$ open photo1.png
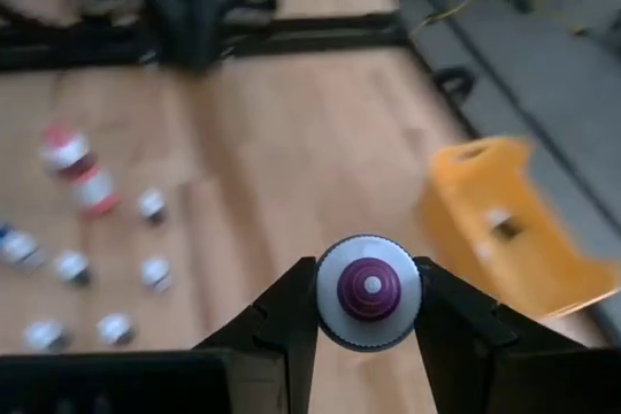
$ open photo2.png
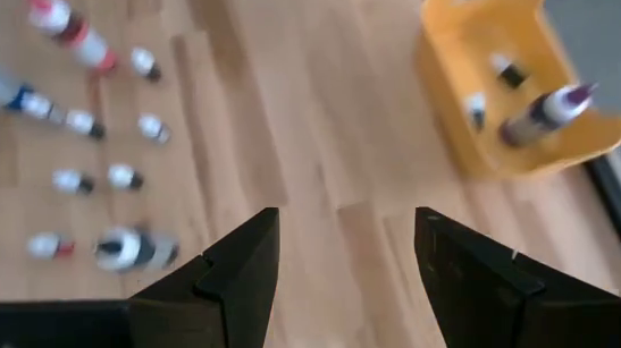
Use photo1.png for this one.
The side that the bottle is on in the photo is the left.
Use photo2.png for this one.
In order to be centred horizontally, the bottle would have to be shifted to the left.
